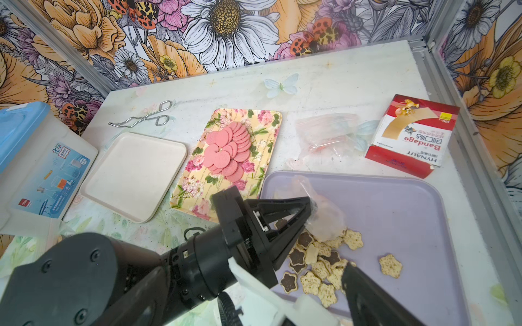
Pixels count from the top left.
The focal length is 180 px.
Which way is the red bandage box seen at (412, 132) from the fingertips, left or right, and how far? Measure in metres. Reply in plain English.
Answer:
Laterally, the red bandage box seen at (412, 132) lies away from the gripper tips by 0.283 m right.
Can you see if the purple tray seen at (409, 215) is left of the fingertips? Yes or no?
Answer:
No
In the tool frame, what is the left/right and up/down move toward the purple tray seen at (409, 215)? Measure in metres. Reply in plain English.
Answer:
Aligning the claw with the purple tray seen at (409, 215) in the end effector's frame takes 0.259 m right and 0.114 m down.
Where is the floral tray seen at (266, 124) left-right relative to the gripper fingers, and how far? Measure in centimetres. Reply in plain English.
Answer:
Lining my fingers up with the floral tray seen at (266, 124) takes a sideways move of 2.1 cm right.
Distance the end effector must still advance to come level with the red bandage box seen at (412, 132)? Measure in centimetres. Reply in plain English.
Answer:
Counting only the direction the gripper points, the red bandage box seen at (412, 132) is ahead of the jaw tips by 26.9 cm.
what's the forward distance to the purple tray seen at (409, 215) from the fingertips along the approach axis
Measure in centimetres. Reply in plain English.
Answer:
The purple tray seen at (409, 215) lies ahead of the gripper tips, along the gripper axis, by 18.6 cm.
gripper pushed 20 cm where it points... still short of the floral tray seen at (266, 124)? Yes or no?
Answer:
Yes
